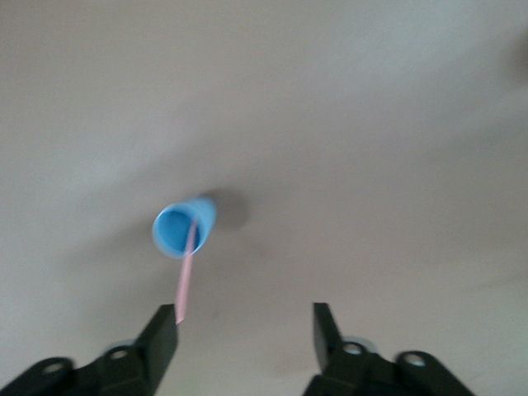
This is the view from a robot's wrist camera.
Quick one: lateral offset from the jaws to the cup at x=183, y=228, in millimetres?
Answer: About 126 millimetres to the left.
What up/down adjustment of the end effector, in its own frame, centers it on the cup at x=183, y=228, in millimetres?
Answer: Go 34 millimetres down.
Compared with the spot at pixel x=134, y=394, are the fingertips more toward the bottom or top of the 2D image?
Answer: The fingertips are closer to the top edge than the spot at pixel x=134, y=394.
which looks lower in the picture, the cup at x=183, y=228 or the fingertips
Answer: The fingertips are lower in the picture.
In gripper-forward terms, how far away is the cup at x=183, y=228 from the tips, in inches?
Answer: 15 inches from the fingertips.
